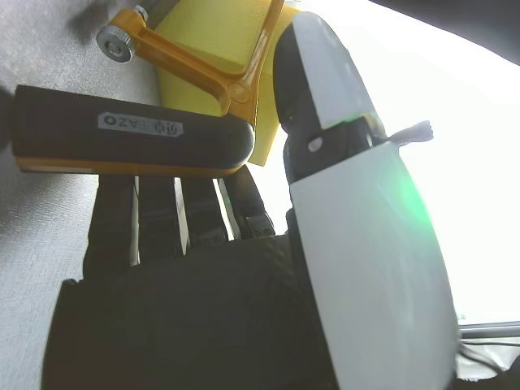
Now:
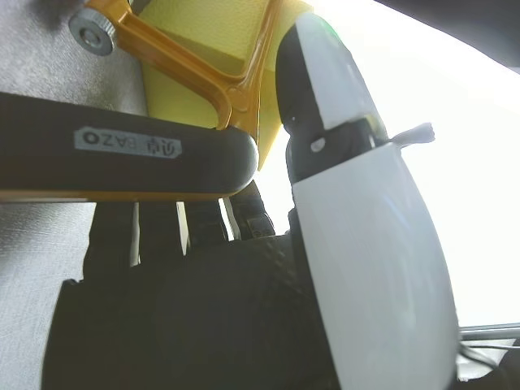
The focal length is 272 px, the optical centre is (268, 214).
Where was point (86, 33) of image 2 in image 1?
[110, 45]
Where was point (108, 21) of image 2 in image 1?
[126, 34]
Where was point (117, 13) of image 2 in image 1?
[134, 28]
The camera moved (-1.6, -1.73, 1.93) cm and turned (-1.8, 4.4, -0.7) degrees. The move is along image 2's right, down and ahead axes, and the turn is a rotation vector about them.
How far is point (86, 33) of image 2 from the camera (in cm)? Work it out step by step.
Same point in image 1: (110, 45)
Lens distortion: too large to triangulate
Depth by eye ≈ 9.6 cm
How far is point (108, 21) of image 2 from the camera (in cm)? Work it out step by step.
Same point in image 1: (126, 34)
Lens distortion: too large to triangulate
Depth by eye ≈ 9.4 cm
